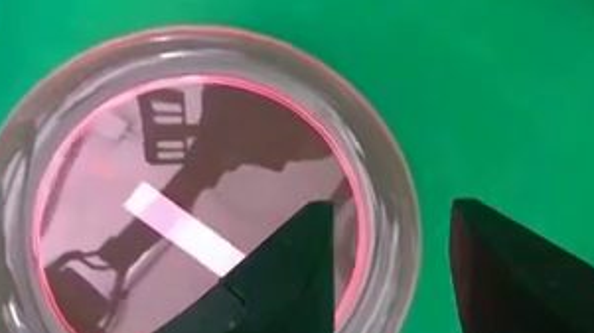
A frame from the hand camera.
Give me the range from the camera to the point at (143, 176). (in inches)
That's 9.4 in.
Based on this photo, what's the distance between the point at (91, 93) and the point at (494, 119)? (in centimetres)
Around 15.1 cm, point to point.
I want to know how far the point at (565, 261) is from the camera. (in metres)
Approximately 0.080 m.
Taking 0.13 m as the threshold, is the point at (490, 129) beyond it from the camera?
yes
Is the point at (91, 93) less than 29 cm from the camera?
yes
